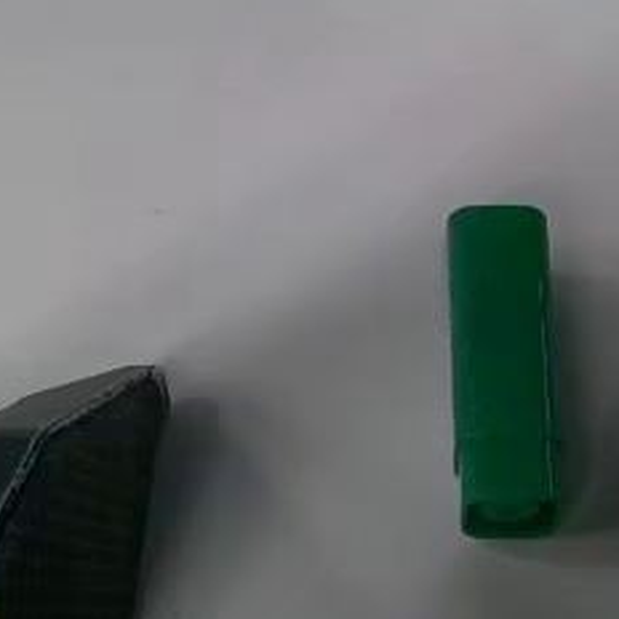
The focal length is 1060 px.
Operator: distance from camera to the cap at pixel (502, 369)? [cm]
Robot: 9.7
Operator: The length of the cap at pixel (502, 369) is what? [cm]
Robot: 3.3
